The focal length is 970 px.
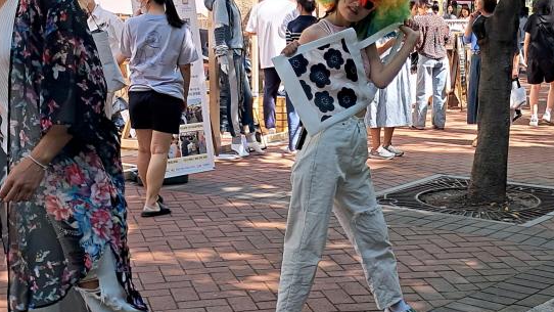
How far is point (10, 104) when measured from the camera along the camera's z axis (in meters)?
3.00

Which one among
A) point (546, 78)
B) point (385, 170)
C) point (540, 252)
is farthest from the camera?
point (546, 78)

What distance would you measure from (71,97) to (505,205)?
201 inches

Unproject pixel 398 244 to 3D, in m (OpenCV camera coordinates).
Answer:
(0.80, 0.59, 6.40)

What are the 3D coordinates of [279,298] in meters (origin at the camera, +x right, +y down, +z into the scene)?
(0.02, 0.64, 4.45)

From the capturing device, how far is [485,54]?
289 inches

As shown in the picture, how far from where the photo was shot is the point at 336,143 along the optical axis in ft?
14.2

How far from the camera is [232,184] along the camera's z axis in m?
8.83

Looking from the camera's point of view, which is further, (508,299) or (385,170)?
(385,170)

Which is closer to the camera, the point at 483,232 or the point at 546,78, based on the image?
the point at 483,232

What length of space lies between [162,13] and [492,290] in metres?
3.50

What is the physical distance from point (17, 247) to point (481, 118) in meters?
5.03

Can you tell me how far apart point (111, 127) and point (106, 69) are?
0.44 metres

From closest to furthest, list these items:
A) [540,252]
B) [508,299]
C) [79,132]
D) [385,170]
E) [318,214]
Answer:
[79,132], [318,214], [508,299], [540,252], [385,170]

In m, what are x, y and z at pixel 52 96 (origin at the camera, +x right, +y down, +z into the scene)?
(-0.65, -0.18, 2.92)

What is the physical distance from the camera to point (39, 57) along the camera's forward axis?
2.95m

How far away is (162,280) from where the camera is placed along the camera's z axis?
565cm

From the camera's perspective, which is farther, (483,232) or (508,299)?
(483,232)

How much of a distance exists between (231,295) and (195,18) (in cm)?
442

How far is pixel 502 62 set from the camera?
7228 mm

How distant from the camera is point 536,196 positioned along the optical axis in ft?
25.9

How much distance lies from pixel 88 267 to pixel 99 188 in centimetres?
25

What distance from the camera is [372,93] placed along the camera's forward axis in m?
4.46
